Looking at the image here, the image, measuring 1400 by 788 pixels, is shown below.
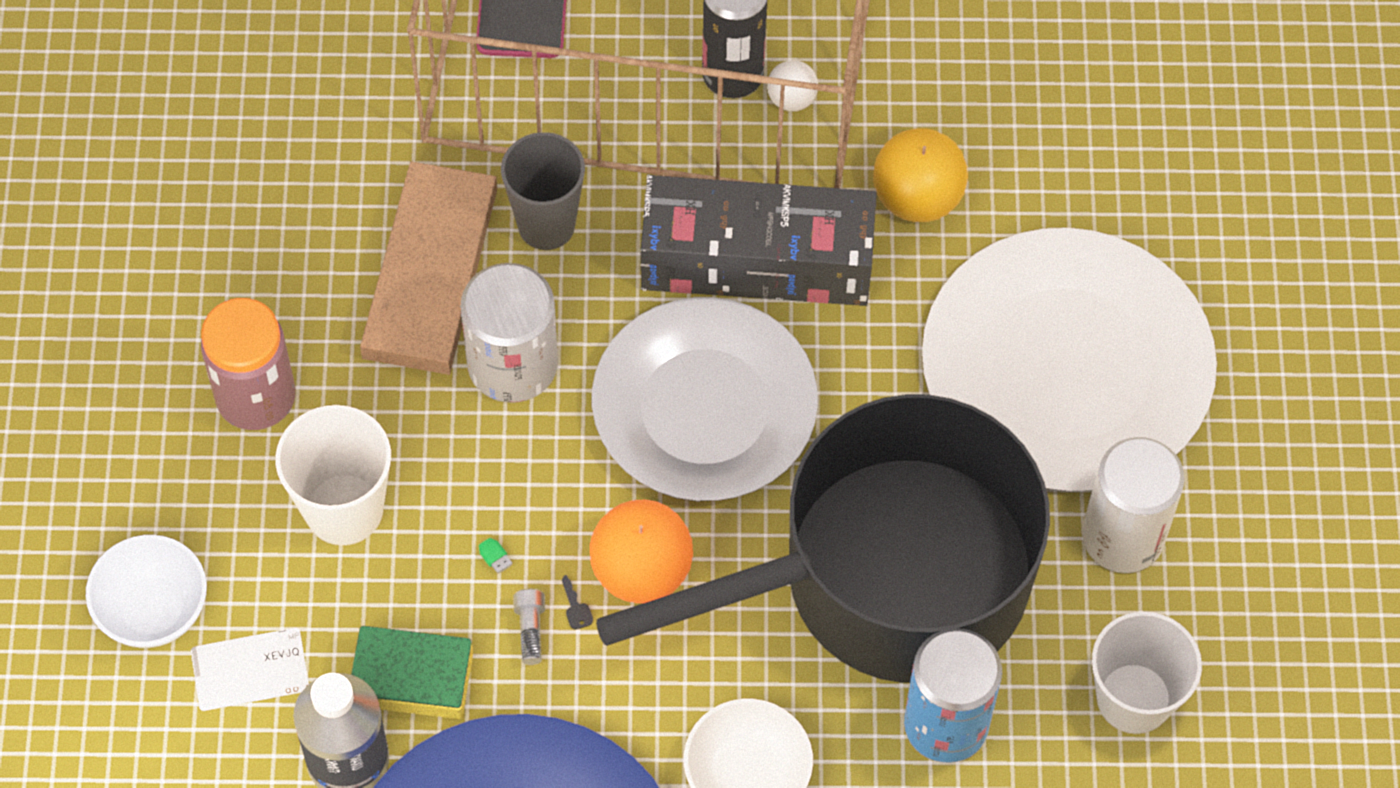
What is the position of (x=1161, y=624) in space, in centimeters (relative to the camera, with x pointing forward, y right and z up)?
(261.1, 35.5, -17.7)

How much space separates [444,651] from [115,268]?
1.492ft

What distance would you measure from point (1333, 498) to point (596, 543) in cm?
59.9

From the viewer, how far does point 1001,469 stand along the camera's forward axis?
2685 mm

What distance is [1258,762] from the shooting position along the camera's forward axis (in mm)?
2636

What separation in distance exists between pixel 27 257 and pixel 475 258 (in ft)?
1.228

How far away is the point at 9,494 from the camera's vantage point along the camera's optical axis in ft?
8.942

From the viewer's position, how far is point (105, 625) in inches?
104.35

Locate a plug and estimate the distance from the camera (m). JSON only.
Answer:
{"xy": [494, 555], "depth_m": 2.696}

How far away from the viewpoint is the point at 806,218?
276.2cm

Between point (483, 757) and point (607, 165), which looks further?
point (607, 165)

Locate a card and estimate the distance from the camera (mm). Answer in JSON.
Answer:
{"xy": [249, 669], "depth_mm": 2661}

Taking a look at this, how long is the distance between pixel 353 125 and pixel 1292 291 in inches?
31.54

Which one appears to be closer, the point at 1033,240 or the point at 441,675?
the point at 441,675

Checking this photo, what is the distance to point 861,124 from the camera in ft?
9.461

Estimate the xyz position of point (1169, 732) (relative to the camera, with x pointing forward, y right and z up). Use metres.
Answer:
(2.646, 0.366, -0.264)

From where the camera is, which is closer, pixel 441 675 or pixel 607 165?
pixel 441 675

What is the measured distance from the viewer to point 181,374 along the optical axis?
2774 millimetres

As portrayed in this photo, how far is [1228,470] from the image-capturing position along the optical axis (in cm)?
274.5
